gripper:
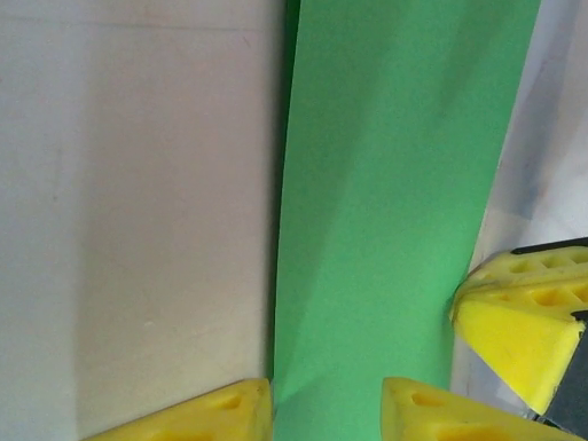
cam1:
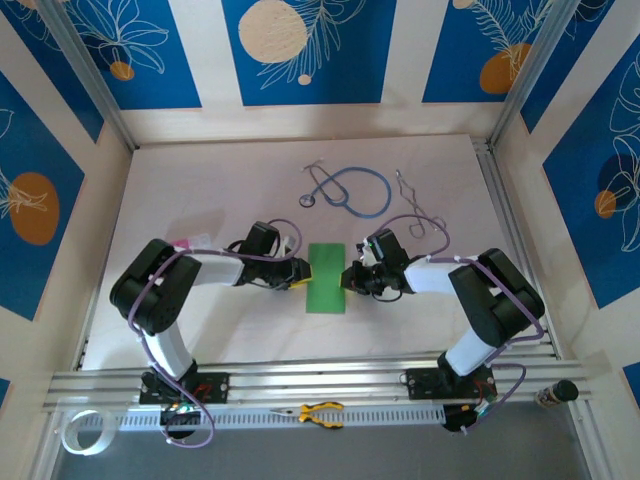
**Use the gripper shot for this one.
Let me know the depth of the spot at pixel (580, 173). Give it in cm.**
26.5

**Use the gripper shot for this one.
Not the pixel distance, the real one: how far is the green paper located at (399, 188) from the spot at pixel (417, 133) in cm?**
1.5

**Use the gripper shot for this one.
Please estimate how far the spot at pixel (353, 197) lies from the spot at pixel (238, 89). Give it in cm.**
3.9

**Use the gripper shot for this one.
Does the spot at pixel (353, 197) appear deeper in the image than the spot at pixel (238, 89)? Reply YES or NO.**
YES.

